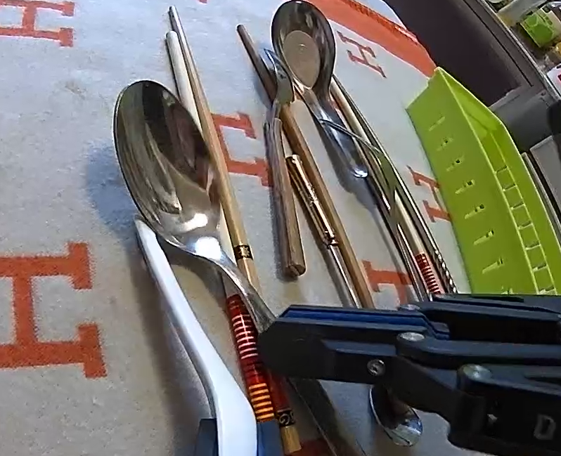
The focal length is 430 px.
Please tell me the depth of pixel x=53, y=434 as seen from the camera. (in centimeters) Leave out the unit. 9.6
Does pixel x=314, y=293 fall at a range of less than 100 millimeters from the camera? No.
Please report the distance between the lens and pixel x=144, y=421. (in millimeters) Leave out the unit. 113
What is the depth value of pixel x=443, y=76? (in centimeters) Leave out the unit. 31.8
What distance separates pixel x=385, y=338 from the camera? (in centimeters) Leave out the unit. 12.4
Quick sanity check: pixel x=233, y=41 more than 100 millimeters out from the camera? Yes.
